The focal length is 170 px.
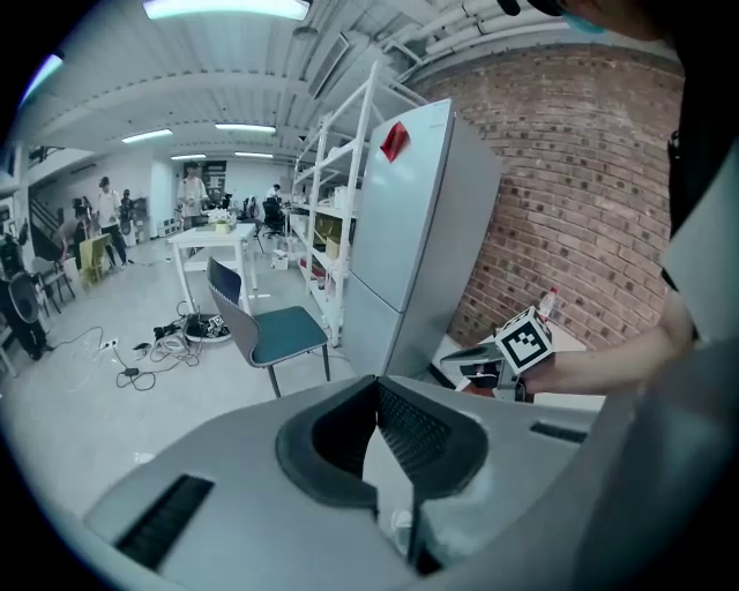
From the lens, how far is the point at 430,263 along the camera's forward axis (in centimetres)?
71.2

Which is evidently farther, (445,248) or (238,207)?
(238,207)

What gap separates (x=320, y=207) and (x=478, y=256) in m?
1.359

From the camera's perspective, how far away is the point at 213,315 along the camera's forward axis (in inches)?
44.80

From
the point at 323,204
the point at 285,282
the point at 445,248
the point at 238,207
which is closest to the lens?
the point at 445,248

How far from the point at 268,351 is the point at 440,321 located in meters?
0.958

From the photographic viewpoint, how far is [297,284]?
2322mm

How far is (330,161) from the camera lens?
1.198 metres

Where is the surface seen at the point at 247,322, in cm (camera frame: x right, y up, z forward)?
(-43.0, -10.7, 52.5)

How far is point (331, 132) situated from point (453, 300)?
2001 mm

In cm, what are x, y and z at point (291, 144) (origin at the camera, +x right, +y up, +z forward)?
(-217.7, 398.6, 364.4)

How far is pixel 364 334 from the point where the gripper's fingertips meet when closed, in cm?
94.3

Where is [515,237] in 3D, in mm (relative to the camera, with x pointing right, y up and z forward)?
(790, 302, 781)

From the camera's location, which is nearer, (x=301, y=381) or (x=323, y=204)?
(x=301, y=381)

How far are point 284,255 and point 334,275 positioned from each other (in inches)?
74.40

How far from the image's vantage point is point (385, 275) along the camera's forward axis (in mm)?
805

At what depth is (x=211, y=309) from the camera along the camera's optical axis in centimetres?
144.6

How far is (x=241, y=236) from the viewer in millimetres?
1151

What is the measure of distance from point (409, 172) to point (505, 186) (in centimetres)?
65.9

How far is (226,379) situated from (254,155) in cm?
566.5

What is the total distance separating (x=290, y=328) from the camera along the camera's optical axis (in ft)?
2.943

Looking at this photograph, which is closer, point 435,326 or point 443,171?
point 443,171

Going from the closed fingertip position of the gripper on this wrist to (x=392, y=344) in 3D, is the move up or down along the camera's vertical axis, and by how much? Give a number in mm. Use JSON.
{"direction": "down", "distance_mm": 209}

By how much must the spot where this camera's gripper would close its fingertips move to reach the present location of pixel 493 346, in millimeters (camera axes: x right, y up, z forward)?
(207, -44, 156)

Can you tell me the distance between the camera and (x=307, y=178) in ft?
7.221

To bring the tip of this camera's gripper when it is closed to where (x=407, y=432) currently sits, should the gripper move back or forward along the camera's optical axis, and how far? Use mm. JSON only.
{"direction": "back", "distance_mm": 39}

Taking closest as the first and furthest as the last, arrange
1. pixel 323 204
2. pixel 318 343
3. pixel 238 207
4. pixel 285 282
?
1. pixel 318 343
2. pixel 323 204
3. pixel 285 282
4. pixel 238 207
